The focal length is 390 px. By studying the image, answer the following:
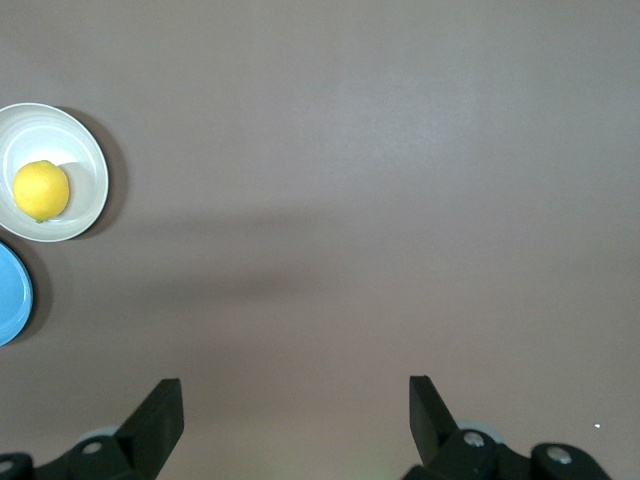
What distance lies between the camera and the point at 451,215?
581mm

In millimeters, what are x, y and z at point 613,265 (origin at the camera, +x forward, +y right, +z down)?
(592, 450, 37)

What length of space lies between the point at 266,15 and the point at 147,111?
21.7 centimetres

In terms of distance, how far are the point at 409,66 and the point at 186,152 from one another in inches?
13.53

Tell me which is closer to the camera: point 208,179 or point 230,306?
point 208,179

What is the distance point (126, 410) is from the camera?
2.140 ft

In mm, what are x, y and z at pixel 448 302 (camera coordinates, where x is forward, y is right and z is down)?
(608, 198, 96)

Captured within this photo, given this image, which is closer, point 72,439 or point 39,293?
point 39,293

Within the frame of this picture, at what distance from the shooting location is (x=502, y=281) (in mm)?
600

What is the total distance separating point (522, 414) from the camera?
0.64 metres

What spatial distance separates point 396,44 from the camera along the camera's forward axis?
21.11 inches

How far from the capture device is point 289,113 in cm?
55.6

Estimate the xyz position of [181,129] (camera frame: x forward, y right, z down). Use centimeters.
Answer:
(56.3, -20.6, -16.4)

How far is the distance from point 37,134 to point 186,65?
24.2 centimetres

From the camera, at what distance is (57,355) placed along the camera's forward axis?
0.64 metres

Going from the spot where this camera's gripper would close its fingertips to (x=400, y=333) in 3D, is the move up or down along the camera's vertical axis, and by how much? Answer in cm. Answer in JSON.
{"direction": "down", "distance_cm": 8.7}

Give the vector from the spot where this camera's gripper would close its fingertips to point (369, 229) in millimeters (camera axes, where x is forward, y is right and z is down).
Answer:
(423, 82, -78)

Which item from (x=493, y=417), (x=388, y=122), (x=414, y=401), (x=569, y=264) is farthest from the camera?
(x=493, y=417)

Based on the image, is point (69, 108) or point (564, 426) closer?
point (69, 108)

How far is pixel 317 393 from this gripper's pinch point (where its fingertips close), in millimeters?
515

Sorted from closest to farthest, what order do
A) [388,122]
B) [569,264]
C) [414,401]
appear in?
[414,401] → [388,122] → [569,264]

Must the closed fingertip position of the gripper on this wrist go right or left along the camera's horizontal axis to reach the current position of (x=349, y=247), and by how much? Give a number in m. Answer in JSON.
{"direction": "right", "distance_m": 0.052}

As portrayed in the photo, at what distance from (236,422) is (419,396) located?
0.61 metres

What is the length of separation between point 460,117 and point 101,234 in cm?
56.7

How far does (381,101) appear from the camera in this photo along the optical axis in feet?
1.81

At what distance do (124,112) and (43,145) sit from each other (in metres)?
0.13

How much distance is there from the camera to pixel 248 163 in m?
0.57
